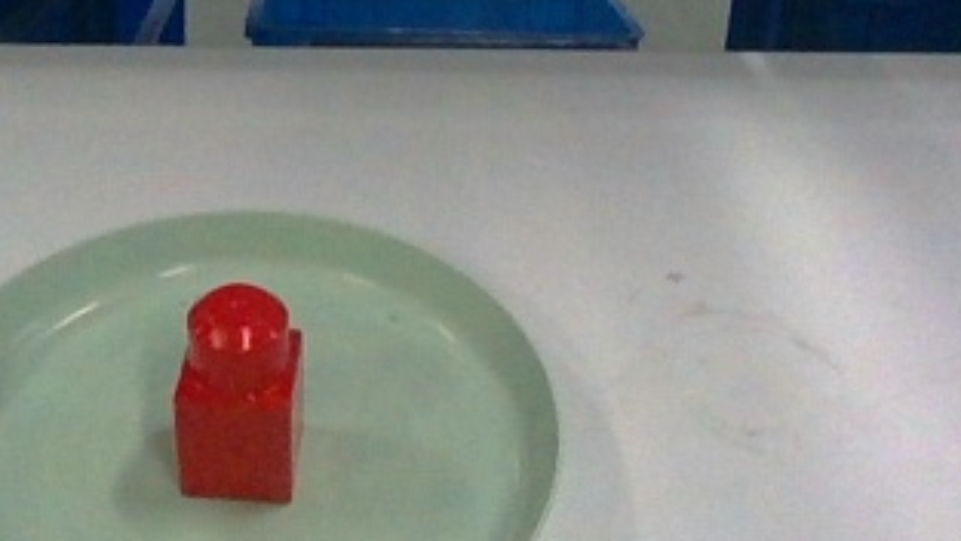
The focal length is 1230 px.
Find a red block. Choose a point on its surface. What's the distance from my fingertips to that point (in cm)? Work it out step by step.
Where the fingertips would meet: at (462, 426), depth ~ 10.1 cm
Red block: at (244, 394), depth ~ 31.6 cm
Forward = object depth - fingertip depth = 31.6 - 10.1 = 21.5 cm
Right of the fingertips ~ -3.7 cm
Down from the fingertips ~ 4.0 cm
Total distance = sqrt(forward**2 + right**2 + down**2) = sqrt(21.5**2 + (-3.7)**2 + 4.0**2) = 22.2 cm
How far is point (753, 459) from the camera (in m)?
0.36
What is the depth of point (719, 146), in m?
0.51
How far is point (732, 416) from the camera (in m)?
0.37
